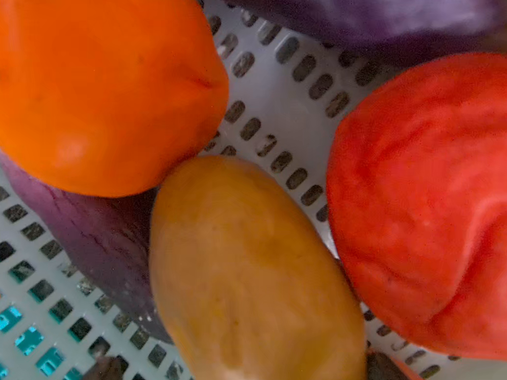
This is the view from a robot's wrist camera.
Which direction, right or left, in the image should the brown potato at (257, 301) be carried to place it onto the orange fruit at (83, 57)?
Answer:
left
Sorting the brown potato at (257, 301) and the orange fruit at (83, 57) by pixel row counted from the top, smallest first, which ends up first in the list: the brown potato at (257, 301) or the orange fruit at (83, 57)?
Answer:
the orange fruit
Would the orange fruit at (83, 57) be cut away before the middle if you cropped the photo bit by bit from its right side?
Answer:
no
